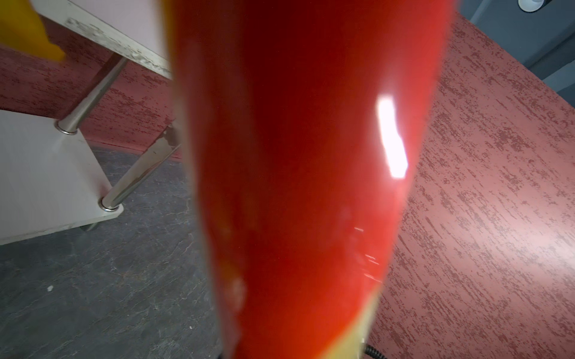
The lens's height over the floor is 41 cm.
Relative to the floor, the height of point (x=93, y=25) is 34 cm.
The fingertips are 36 cm off the floor.
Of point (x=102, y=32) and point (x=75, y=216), point (x=75, y=216) is lower.
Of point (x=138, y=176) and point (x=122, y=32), point (x=122, y=32) is higher.
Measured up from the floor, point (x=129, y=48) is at 34 cm.
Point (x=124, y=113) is 9 cm above the floor.
